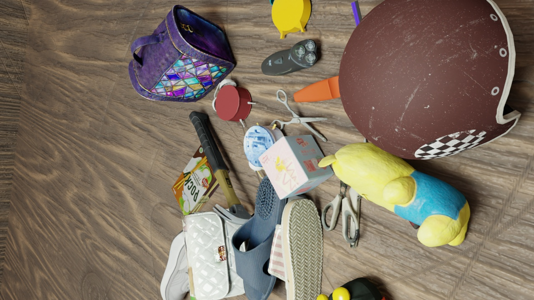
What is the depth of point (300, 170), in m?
0.690
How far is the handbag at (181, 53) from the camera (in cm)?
90.8
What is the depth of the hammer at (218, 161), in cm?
89.7
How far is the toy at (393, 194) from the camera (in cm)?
56.4
